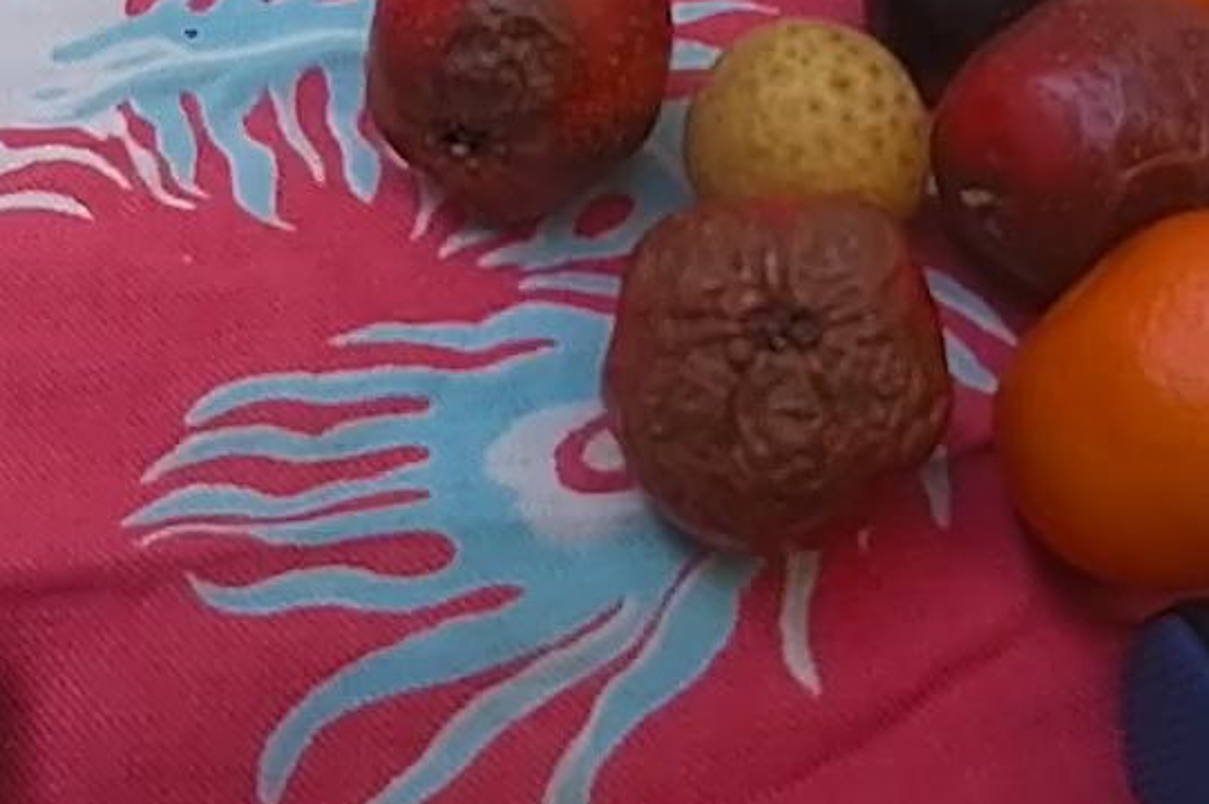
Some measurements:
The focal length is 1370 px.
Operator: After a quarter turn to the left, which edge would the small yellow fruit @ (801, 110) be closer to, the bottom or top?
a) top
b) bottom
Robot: a) top
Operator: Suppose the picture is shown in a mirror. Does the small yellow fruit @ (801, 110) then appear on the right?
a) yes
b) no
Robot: b) no
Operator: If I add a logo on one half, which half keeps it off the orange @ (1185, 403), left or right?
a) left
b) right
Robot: a) left
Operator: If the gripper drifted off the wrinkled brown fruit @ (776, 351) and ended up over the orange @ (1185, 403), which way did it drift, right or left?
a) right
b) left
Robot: a) right
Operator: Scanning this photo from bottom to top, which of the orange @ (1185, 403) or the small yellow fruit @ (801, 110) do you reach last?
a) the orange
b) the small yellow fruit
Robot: b) the small yellow fruit
